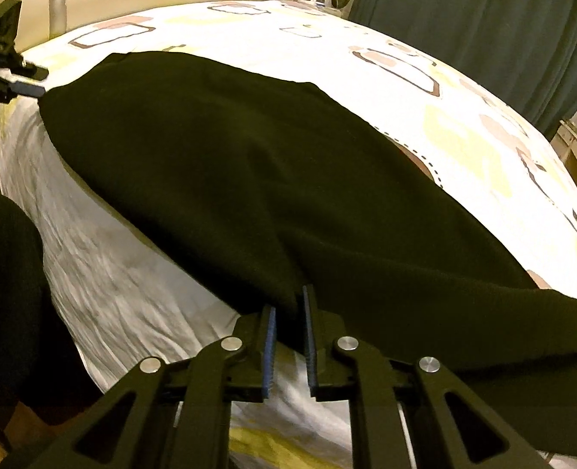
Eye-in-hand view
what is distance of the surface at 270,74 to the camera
~31.9 cm

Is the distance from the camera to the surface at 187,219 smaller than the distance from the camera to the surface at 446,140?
Yes

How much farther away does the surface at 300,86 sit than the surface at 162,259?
~13.2 cm

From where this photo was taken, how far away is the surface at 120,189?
~13.9 cm

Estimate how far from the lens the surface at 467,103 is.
~54.7 cm

